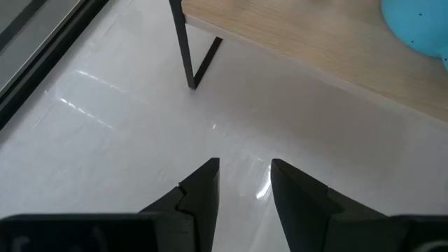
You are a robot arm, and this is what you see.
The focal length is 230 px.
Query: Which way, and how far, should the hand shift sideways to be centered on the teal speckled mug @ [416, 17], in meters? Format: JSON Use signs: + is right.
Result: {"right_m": 0.135}
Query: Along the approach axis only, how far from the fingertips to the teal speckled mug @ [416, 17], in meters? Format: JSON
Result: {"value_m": 0.094}
